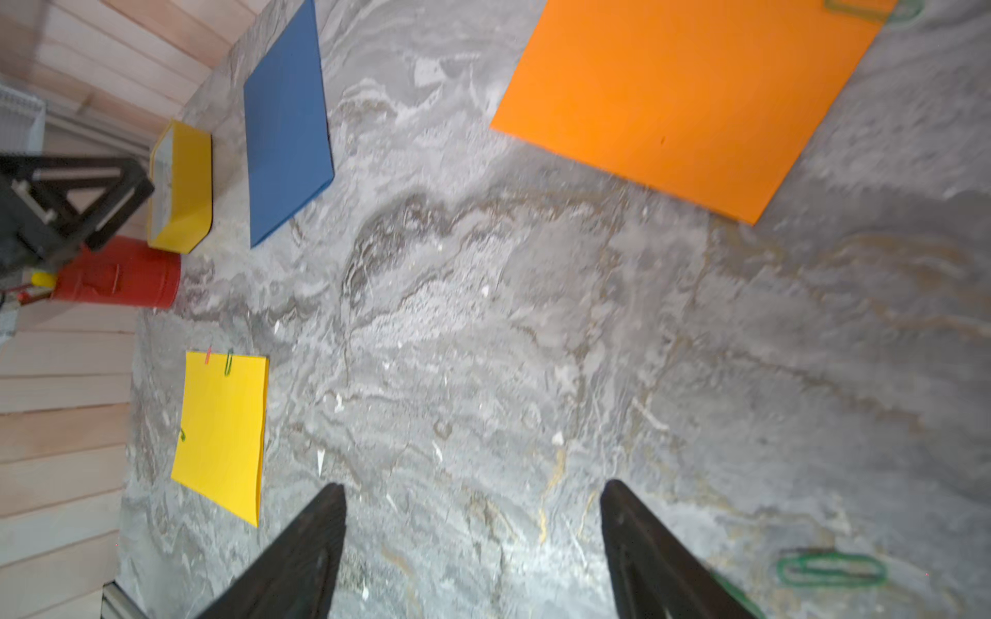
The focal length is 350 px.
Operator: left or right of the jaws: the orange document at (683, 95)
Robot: Right
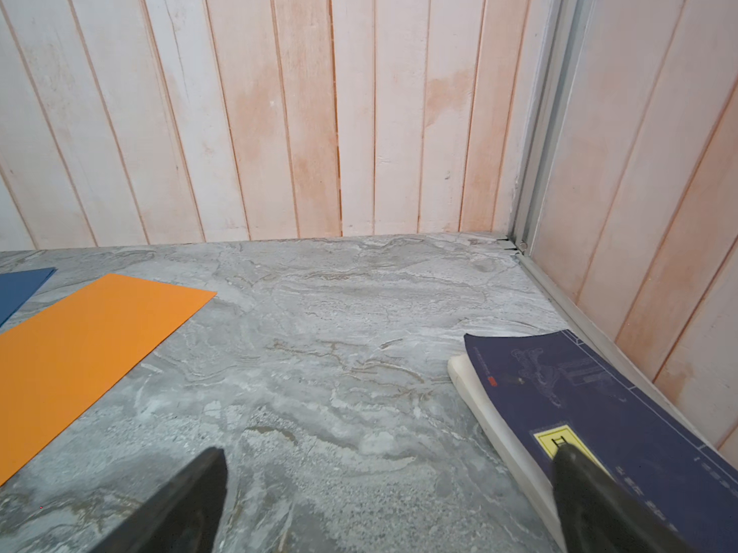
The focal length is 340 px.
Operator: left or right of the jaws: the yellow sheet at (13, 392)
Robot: Left
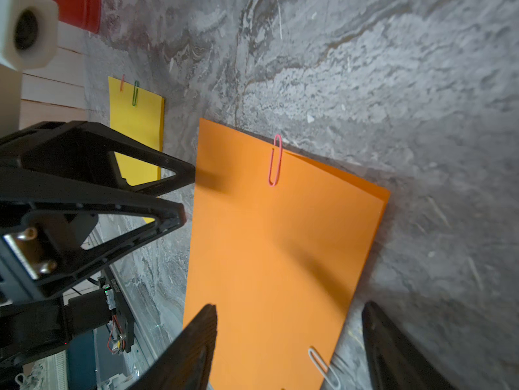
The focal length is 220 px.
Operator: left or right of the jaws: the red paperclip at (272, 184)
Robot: Left
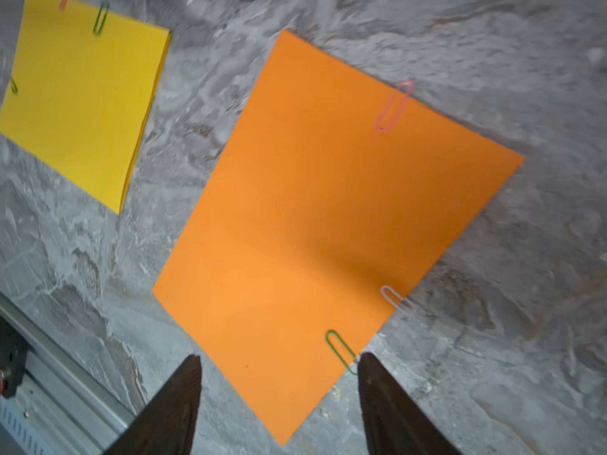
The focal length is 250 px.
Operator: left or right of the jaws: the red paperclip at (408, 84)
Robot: Right
